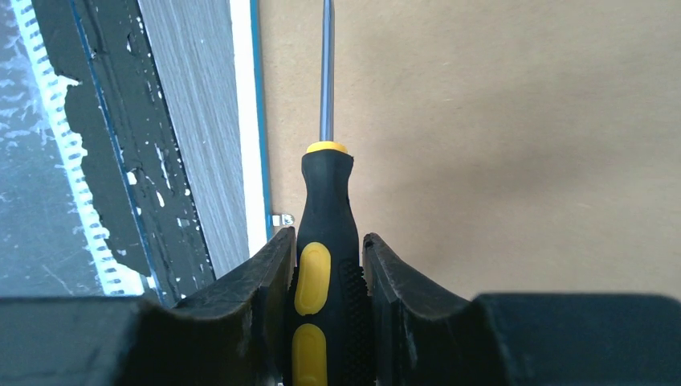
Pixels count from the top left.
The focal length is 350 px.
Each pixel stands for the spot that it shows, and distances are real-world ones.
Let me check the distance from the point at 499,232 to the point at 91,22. Somewhere around 35.6 cm.
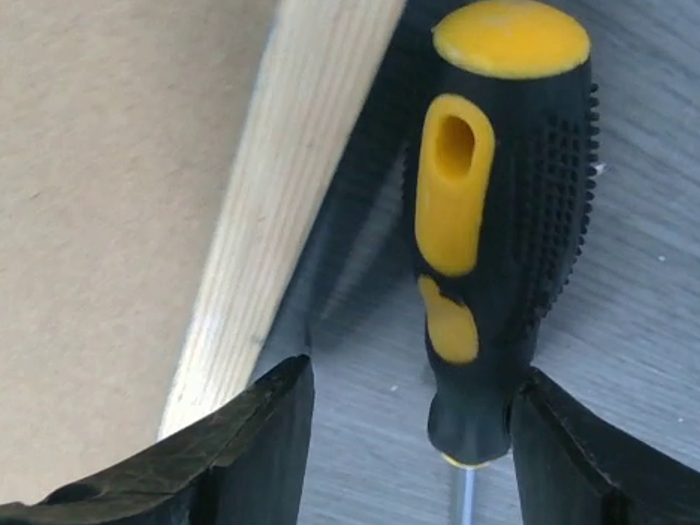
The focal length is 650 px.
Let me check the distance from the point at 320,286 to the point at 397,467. Somewhere around 6.9 cm.
